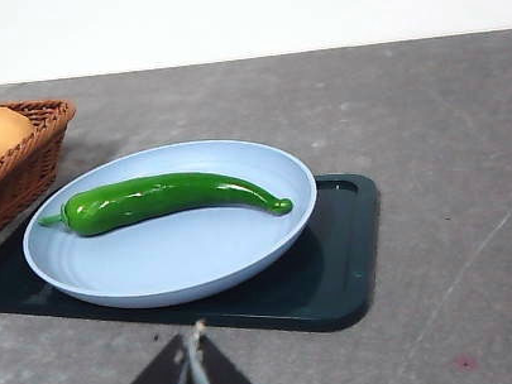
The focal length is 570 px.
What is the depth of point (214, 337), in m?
0.32
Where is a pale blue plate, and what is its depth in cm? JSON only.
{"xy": [156, 269], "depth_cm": 37.1}
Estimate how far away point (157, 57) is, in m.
0.78
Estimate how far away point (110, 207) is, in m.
0.41
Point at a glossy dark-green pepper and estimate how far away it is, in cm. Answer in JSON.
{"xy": [168, 200], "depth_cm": 41.3}
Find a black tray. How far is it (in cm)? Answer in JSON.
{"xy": [338, 267], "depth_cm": 34.2}
